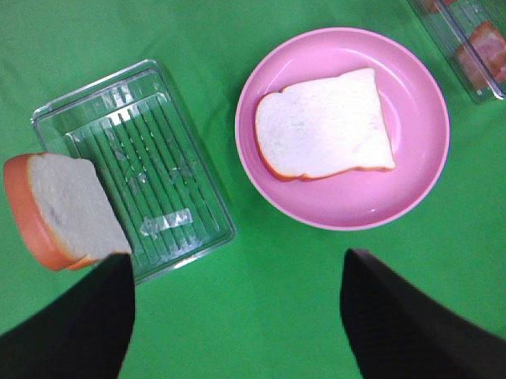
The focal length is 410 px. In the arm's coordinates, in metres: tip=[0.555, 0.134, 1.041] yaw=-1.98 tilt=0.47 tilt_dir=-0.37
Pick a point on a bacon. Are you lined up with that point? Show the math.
Bacon: at (486, 39)
Where the gripper would land: (234, 232)
Gap right in the image ≈ 0.224 m
Gap up in the image ≈ 0.180 m
Image right, in the arm's axes = (cos(yaw), sin(yaw)) = (cos(-1.98), sin(-1.98)) = (-0.398, -0.917)
Image up, in the arm's axes = (-sin(yaw), cos(yaw)) = (0.917, -0.398)
Move = gap right × image right + gap up × image up = 0.224 × (-0.398, -0.917) + 0.180 × (0.917, -0.398) = (0.076, -0.277) m
Target = tip + move = (0.555, 0.134) + (0.076, -0.277) = (0.631, -0.143) m
Length of the move = √(0.076² + (-0.277)²) = 0.287 m
Lined up (within 0.02 m)? 0.287 ≥ 0.02, so no
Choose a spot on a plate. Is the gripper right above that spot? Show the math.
Plate: at (352, 200)
Where the gripper would land: (234, 232)
Gap right in the image ≈ 0.120 m
Gap up in the image ≈ 0.035 m
Image right, in the arm's axes = (cos(yaw), sin(yaw)) = (cos(-1.98), sin(-1.98)) = (-0.398, -0.917)
Image up, in the arm's axes = (-sin(yaw), cos(yaw)) = (0.917, -0.398)
Move = gap right × image right + gap up × image up = 0.120 × (-0.398, -0.917) + 0.035 × (0.917, -0.398) = (-0.016, -0.124) m
Target = tip + move = (0.555, 0.134) + (-0.016, -0.124) = (0.539, 0.010) m
Length of the move = √((-0.016)² + (-0.124)²) = 0.125 m
Lined up (within 0.02 m)? 0.125 ≥ 0.02, so no
